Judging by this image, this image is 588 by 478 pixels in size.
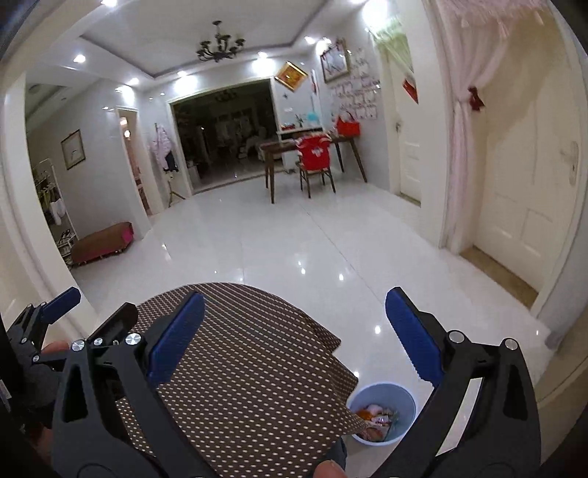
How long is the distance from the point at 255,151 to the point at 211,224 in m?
3.022

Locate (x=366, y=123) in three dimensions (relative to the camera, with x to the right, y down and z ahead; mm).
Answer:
(991, -1459, 2804)

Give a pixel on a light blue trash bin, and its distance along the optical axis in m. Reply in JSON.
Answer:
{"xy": [382, 411], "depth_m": 0.615}

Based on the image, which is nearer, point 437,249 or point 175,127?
point 437,249

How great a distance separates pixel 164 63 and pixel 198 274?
3.711 meters

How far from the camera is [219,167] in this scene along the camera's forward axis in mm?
5210

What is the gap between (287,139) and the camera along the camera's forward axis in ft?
14.051

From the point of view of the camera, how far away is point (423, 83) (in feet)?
3.914

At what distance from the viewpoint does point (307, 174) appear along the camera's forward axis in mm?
2961

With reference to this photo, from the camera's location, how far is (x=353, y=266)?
5.345 feet

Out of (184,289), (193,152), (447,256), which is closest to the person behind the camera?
(184,289)

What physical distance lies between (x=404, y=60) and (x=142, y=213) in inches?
158.17

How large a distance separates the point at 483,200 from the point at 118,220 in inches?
171.69

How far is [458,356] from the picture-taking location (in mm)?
54

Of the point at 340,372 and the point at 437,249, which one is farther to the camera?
the point at 437,249

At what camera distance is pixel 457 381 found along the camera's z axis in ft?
0.144

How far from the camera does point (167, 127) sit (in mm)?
3736

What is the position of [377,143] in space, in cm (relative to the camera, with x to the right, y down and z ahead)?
(109.2, -113.7, 272.2)
